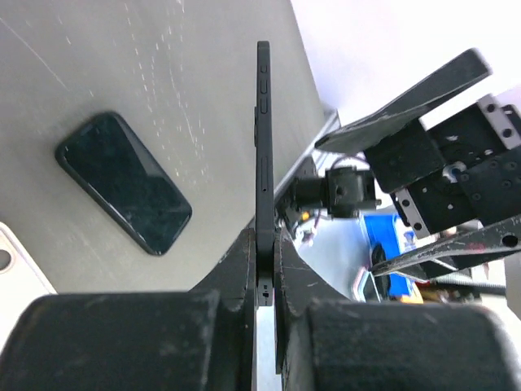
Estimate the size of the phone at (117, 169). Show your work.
Real size ≈ 15.0 cm
Edge pixels: (78, 129), (180, 232)
Size in the image = √((180 − 78)² + (232 − 129)²) = 145 px
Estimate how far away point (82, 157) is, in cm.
28.1
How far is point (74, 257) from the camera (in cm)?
28.3
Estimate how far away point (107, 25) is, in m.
0.318
